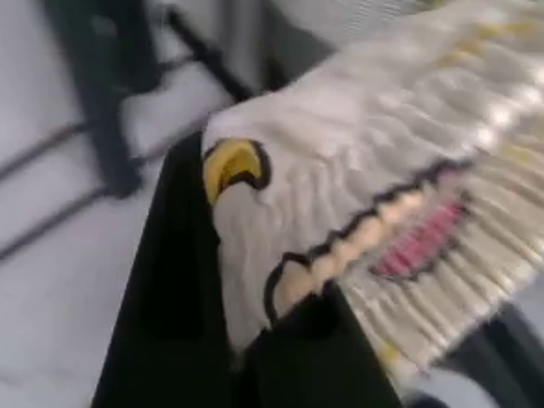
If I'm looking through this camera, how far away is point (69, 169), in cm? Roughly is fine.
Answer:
111 cm
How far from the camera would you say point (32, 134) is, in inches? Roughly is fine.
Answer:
44 in
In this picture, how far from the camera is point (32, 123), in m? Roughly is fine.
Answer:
1.14 m
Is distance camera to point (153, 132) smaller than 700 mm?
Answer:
no
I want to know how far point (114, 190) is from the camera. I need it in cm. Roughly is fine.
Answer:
102 cm
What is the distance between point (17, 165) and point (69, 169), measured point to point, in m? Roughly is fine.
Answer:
0.10 m
